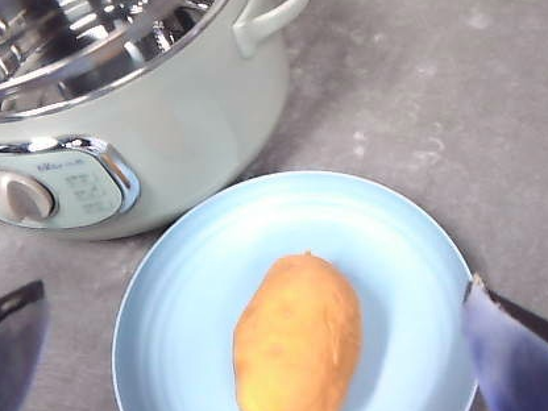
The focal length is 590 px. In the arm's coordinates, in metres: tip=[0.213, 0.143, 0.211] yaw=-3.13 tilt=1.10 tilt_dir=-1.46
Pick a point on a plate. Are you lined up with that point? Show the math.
Plate: at (412, 387)
Spot straight below the gripper: below the image
Offset right in the image: about 0.047 m
Offset up in the image: about 0.054 m
Image right, in the arm's axes = (cos(yaw), sin(yaw)) = (cos(-3.13), sin(-3.13)) = (-1.000, -0.012)
Image up, in the arm's axes = (-sin(yaw), cos(yaw)) = (0.012, -1.000)
Move = offset right * image right + offset up * image up = 0.047 * (-1.000, -0.012) + 0.054 * (0.012, -1.000) = (-0.046, -0.055) m
Goal = tip + move = (0.213, 0.143) + (-0.046, -0.055) = (0.167, 0.088) m
Length of the move = sqrt((-0.046)^2 + (-0.055)^2) = 0.072 m
Lined up (within 0.02 m)? 0.072 >= 0.02, so no
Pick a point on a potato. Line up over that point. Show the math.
Potato: at (298, 328)
Spot straight below the gripper: below the image
Offset right in the image: about -0.006 m
Offset up in the image: about 0.065 m
Image right, in the arm's axes = (cos(yaw), sin(yaw)) = (cos(-3.13), sin(-3.13)) = (-1.000, -0.012)
Image up, in the arm's axes = (-sin(yaw), cos(yaw)) = (0.012, -1.000)
Move = offset right * image right + offset up * image up = -0.006 * (-1.000, -0.012) + 0.065 * (0.012, -1.000) = (0.007, -0.065) m
Goal = tip + move = (0.213, 0.143) + (0.007, -0.065) = (0.220, 0.078) m
Length of the move = sqrt(0.007^2 + (-0.065)^2) = 0.065 m
Lined up before moving (within 0.02 m)? 0.065 >= 0.02, so no
